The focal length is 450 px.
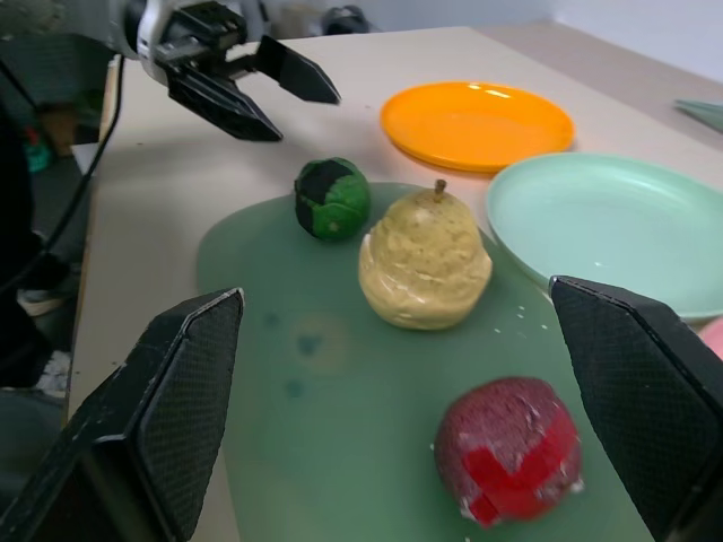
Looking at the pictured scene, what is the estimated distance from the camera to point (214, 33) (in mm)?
284

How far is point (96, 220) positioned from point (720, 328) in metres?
0.435

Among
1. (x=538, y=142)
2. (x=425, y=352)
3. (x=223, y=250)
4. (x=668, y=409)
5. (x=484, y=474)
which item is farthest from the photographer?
(x=538, y=142)

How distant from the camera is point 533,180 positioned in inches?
15.25

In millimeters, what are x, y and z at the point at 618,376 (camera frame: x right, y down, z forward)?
(45, 18, 76)

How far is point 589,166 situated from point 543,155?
0.133ft

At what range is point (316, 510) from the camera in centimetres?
18.8

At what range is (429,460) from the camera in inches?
8.08

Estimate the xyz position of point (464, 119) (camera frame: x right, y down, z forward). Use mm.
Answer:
(123, -168, 496)

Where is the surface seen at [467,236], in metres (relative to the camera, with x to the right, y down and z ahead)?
(0.058, -0.017, 0.229)

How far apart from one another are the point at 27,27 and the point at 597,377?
378mm

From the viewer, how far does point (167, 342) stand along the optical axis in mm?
69

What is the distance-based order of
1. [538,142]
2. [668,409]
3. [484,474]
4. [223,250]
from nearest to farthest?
[668,409] < [484,474] < [223,250] < [538,142]

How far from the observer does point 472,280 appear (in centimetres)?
23.8

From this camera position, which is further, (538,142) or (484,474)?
(538,142)

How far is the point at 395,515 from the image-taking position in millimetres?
187

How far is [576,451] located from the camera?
0.174 m

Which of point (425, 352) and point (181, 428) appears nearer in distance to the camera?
point (181, 428)

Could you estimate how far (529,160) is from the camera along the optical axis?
39.2 cm

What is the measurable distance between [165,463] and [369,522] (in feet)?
0.493

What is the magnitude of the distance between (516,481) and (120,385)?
15.2 cm

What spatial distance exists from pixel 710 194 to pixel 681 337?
358mm
